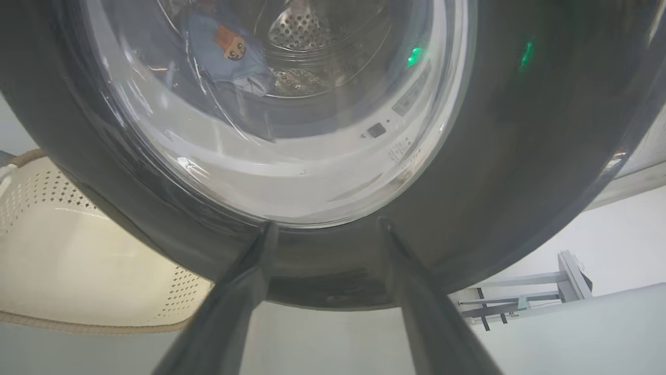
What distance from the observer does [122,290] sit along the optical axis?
0.424 metres

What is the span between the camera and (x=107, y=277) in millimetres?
418

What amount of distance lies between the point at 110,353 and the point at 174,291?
0.119 meters

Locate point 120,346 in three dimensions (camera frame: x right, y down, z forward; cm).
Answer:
(-33.9, 26.3, 38.8)

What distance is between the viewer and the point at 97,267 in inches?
16.27

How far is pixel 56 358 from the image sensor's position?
0.326 m

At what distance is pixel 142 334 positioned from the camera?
41.0 cm

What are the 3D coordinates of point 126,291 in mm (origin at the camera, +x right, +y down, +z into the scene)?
(-359, 190, 427)

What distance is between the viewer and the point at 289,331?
24.69 inches

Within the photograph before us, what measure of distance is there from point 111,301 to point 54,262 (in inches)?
4.12

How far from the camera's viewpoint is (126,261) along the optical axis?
450mm

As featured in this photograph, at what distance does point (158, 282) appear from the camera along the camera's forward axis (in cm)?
47.0

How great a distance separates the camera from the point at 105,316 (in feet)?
1.278

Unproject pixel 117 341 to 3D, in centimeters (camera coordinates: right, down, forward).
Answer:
(-34.5, 25.5, 38.9)

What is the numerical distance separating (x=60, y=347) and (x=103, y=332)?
5.3 centimetres

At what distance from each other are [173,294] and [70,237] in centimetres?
19.0

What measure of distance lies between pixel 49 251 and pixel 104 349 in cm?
17.6
